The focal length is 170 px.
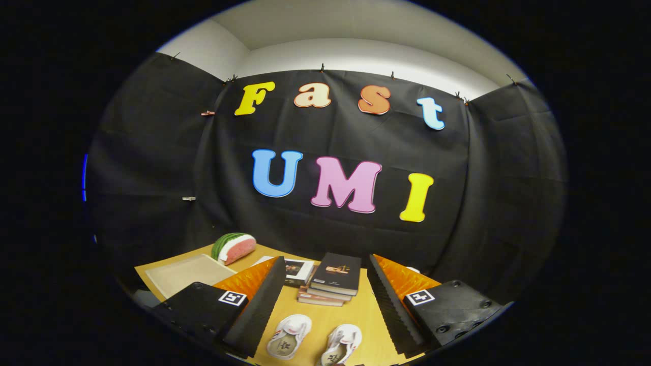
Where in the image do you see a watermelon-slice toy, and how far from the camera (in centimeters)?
(234, 247), 63.1 centimeters

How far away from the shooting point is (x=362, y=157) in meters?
0.851

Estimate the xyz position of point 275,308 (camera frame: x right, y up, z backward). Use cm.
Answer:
(-18.4, -45.6, -39.3)

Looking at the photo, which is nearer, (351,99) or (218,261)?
(218,261)

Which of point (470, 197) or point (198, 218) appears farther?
point (198, 218)

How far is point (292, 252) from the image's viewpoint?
0.951 metres

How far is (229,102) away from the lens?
93.9 centimetres

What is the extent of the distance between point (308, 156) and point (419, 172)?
620 mm

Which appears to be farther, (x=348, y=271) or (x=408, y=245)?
(x=408, y=245)

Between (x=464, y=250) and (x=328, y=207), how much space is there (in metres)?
0.929

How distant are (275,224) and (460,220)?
1131 millimetres

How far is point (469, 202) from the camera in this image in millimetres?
731

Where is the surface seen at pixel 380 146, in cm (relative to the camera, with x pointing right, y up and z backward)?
(26.5, 26.4, -83.1)

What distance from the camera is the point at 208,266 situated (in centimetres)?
36.3

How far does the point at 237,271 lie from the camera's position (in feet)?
1.881

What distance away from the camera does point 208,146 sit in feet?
3.151

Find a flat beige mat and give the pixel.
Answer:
[185,274]

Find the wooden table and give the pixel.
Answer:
[330, 315]

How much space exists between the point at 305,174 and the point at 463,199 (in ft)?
3.149

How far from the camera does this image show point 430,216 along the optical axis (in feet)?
2.705
